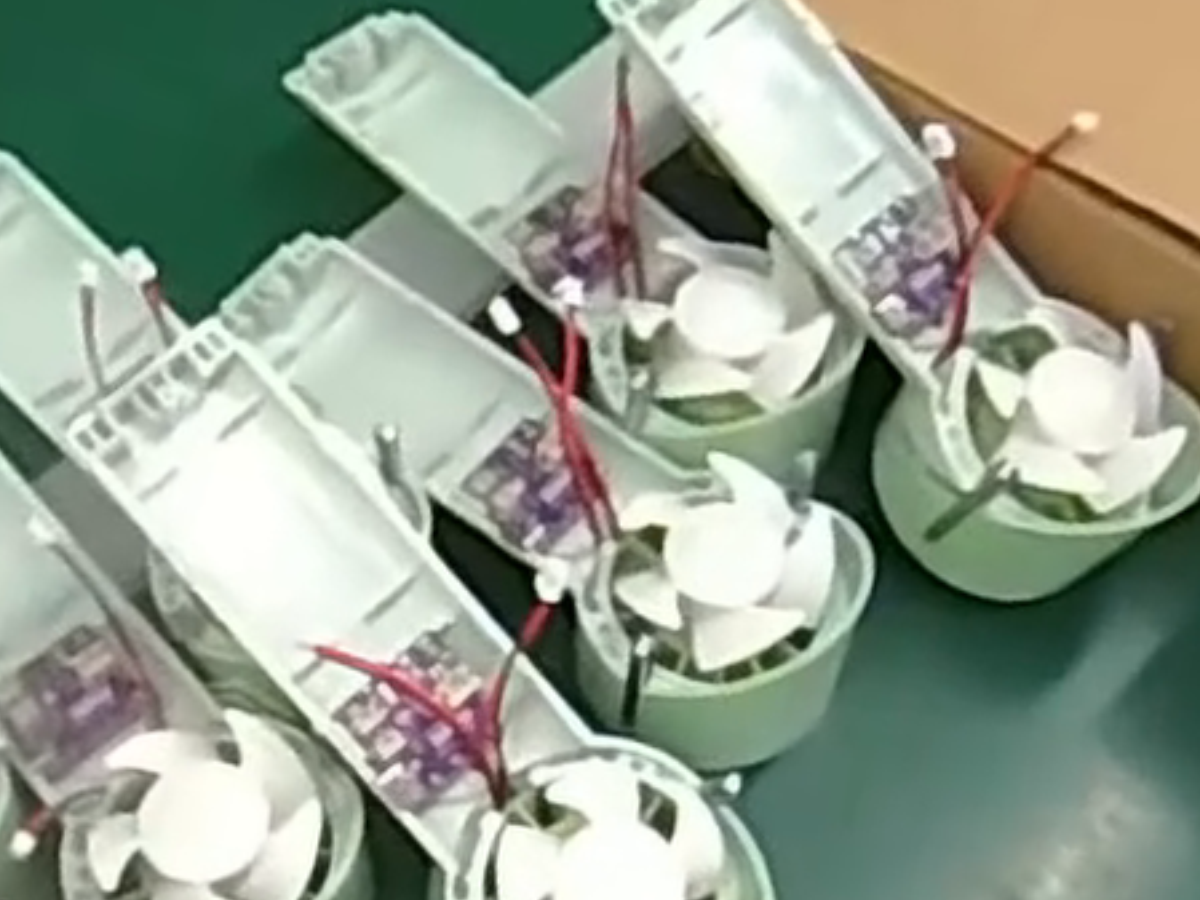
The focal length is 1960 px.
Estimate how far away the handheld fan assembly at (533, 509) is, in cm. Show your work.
Endpoints: (215, 319), (846, 661)
Real span ≈ 17.0 cm
Apparent span = √((846 - 215)² + (661 - 319)²) = 718 px
Depth = focal length × real span / apparent span = 1960 × 17.0 / 718 = 46.4 cm
